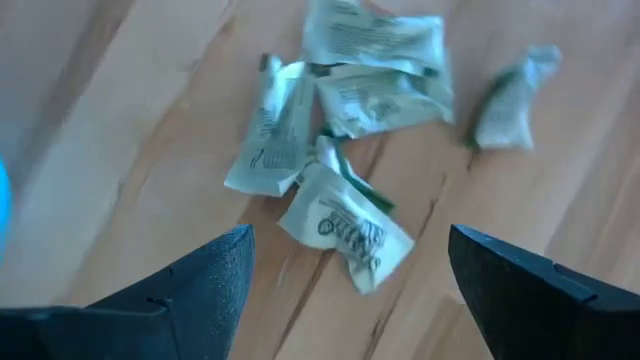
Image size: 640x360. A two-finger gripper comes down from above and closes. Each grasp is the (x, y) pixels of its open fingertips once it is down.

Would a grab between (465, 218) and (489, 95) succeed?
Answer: No

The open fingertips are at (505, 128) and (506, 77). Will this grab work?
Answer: No

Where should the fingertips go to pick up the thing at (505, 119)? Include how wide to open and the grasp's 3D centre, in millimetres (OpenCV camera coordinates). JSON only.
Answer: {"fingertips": [[458, 92], [545, 111]], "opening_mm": 41, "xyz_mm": [81, -36, 145]}

